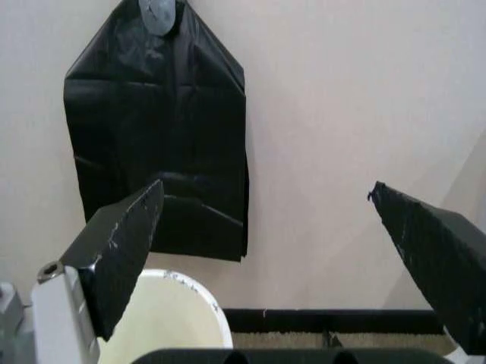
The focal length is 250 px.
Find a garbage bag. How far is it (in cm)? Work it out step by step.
Pixel: (156, 102)
Endpoints: (70, 135), (244, 127)
Size in the image = √((244 − 70)² + (135 − 127)²) = 174 px
True size ≈ 29.9 cm
Distance = focal length × true size / size in the image = 250 × 29.9 / 174 = 43.0 cm
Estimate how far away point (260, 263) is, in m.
0.567
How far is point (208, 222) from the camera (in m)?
0.446
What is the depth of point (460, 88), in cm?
44.1
